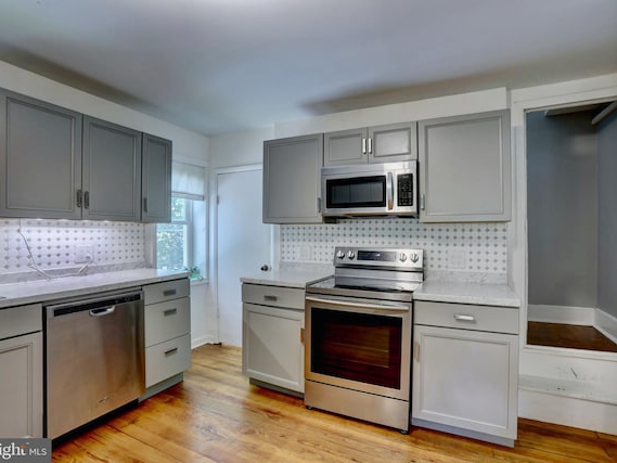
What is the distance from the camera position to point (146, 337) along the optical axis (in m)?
2.50

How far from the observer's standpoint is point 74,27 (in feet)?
6.02

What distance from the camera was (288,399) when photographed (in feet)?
8.36

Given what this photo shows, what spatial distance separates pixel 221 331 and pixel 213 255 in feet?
2.91

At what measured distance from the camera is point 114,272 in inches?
113

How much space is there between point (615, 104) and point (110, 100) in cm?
453

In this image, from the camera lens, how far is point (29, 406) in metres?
1.86

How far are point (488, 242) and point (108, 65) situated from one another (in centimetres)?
298

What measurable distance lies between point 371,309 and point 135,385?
5.87 ft

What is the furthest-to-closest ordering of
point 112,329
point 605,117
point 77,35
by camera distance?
point 605,117 > point 112,329 > point 77,35

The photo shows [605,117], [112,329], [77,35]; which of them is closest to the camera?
[77,35]

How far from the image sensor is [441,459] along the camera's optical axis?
184cm

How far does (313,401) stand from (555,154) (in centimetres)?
395

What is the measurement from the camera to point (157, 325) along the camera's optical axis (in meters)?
2.58

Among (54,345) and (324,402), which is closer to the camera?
(54,345)

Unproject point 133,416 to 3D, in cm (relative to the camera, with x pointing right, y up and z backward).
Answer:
(-121, -130, -233)

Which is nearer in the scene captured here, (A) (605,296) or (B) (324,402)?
(B) (324,402)

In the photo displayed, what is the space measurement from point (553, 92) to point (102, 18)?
296 cm

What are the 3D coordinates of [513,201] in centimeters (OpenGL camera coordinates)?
(157, 23, -241)

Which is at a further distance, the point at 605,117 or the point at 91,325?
the point at 605,117

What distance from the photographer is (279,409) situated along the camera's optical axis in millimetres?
2411

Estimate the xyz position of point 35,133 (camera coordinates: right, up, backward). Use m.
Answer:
(-1.71, 0.61, -2.13)

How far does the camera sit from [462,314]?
6.44ft
